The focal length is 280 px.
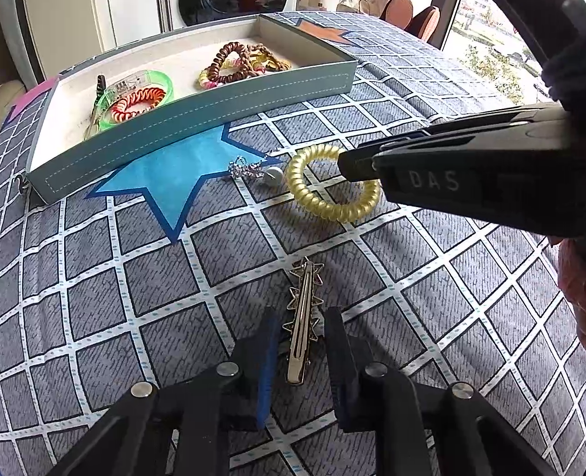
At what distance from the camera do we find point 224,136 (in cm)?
19.8

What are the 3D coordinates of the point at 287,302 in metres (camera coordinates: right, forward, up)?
(-0.003, 0.136, -0.031)

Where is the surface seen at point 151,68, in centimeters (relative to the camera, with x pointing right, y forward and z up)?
(-17.5, 27.0, 20.8)

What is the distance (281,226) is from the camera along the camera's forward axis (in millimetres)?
159

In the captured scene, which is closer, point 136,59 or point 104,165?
point 104,165

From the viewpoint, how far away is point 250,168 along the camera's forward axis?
181 mm

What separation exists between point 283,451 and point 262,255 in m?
0.097

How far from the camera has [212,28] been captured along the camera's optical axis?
29.4cm

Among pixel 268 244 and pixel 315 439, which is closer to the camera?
pixel 315 439

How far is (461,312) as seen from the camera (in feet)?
0.445

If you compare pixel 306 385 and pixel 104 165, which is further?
pixel 104 165

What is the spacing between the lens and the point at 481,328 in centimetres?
13.1

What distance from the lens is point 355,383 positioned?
0.073m

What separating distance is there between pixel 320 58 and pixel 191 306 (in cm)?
27.2

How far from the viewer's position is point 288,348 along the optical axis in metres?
0.122

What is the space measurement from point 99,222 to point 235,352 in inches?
5.22

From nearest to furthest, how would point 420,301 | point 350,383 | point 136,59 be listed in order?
point 350,383 < point 420,301 < point 136,59

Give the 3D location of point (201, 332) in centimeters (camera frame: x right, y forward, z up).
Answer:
(-4.4, 12.4, -4.5)

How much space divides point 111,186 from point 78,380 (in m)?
0.130

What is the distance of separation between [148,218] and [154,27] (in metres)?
1.318

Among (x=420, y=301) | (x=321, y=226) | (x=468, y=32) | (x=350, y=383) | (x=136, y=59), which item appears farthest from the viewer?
(x=468, y=32)

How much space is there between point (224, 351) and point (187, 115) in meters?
0.158

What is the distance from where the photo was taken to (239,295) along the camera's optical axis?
13.5 centimetres
